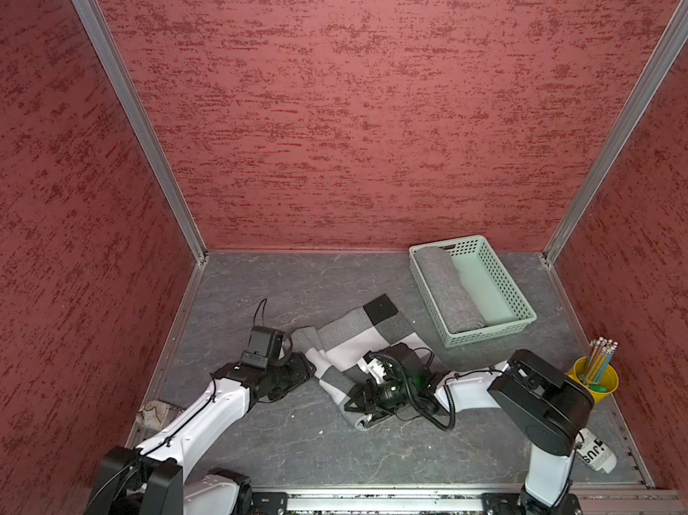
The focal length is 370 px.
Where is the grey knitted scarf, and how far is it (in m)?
(438, 266), 1.088 m
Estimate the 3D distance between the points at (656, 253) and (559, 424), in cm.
59.7
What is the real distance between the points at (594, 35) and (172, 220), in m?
1.159
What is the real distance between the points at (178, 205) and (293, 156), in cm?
39.3
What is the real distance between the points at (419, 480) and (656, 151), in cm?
91.7
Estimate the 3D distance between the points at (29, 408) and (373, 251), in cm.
93.8
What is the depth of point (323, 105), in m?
0.877
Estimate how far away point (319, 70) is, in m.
0.817
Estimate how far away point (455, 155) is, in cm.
98.0
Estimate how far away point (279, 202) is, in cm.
110.7
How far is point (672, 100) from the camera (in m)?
0.798
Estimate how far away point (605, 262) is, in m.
1.009
